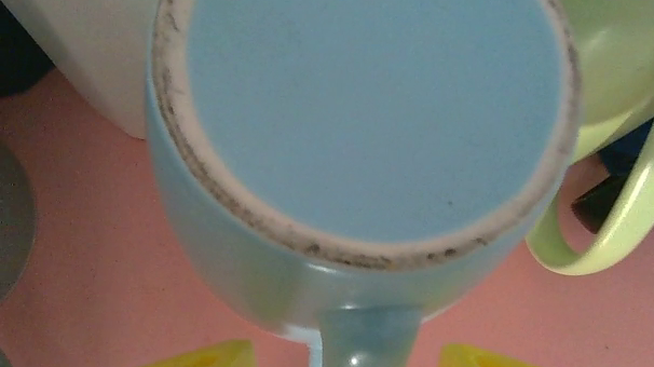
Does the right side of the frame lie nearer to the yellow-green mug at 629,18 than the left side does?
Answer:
yes
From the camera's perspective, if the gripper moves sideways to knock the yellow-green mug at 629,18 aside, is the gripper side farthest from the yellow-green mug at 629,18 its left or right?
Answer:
left
